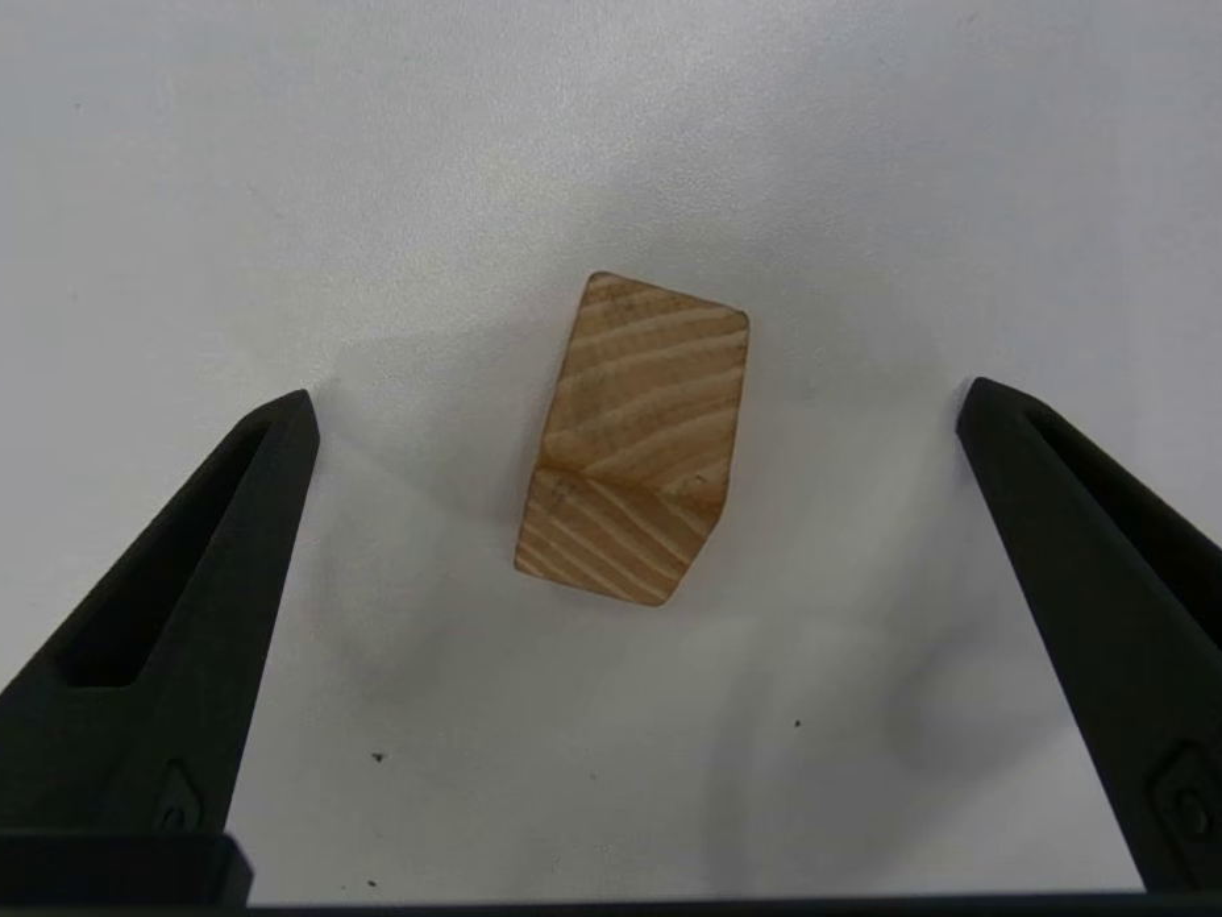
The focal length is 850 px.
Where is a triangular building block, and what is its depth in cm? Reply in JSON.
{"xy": [640, 438], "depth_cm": 10.9}
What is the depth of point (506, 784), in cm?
14.2
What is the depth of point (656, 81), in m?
0.118
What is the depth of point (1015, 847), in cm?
14.0
